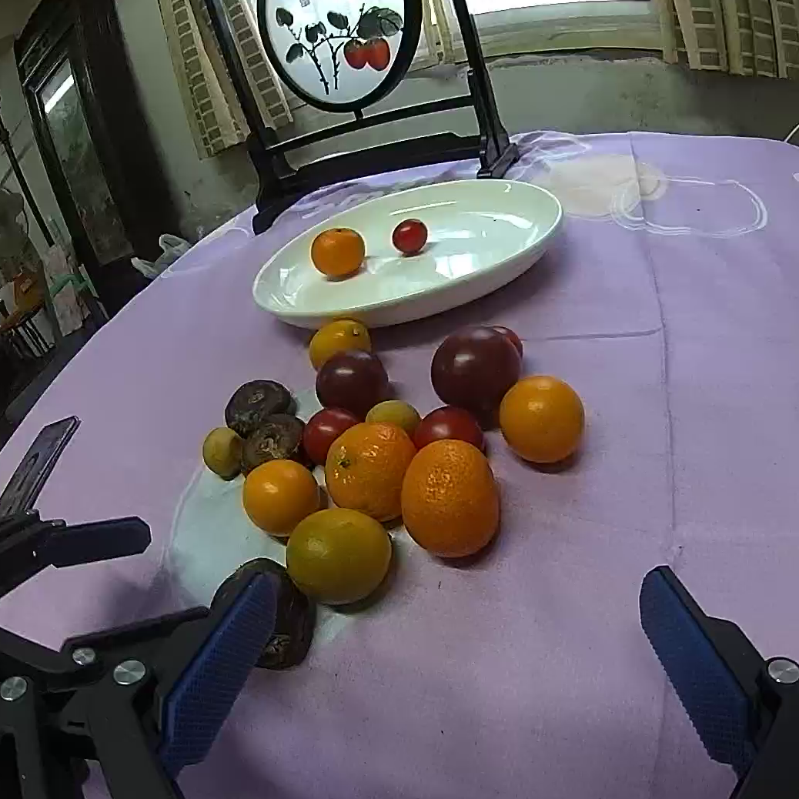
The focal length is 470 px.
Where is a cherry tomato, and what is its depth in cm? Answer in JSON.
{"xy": [330, 422], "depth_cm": 22.4}
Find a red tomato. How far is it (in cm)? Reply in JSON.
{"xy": [449, 422], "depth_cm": 20.7}
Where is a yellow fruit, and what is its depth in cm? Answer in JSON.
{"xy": [339, 554], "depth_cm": 16.4}
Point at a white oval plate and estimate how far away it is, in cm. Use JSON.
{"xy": [488, 227], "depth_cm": 39.4}
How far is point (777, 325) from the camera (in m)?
0.232
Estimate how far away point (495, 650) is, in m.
0.157
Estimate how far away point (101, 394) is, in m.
0.375
